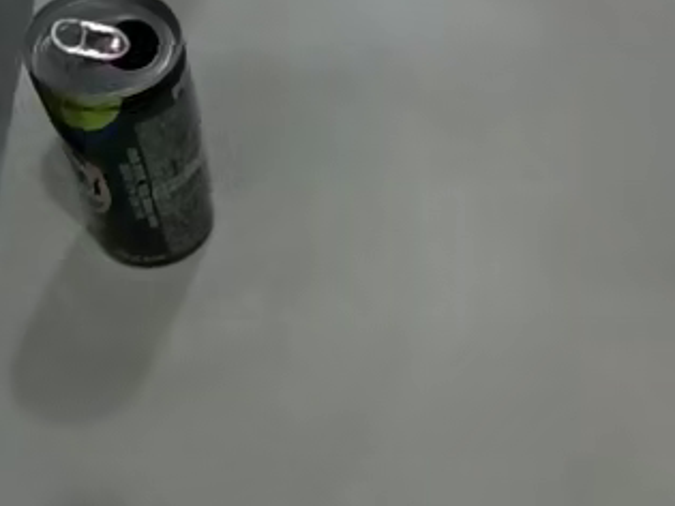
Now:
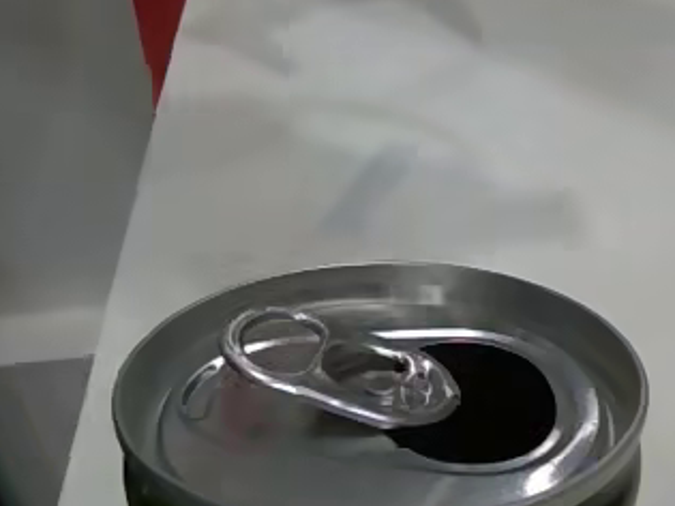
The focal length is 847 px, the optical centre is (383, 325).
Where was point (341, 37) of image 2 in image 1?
out of view
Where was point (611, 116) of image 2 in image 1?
out of view
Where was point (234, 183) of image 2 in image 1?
out of view
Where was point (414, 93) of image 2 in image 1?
out of view
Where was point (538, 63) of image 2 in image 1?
out of view
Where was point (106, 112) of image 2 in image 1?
out of view
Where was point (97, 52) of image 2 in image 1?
out of view
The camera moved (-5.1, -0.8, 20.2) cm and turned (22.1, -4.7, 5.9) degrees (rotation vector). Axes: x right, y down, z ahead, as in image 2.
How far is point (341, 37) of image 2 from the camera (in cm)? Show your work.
Same point in image 1: out of view, so can't triangulate
Depth ≈ 50.6 cm
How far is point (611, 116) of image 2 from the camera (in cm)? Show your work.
Same point in image 1: out of view, so can't triangulate
Depth ≈ 41.0 cm
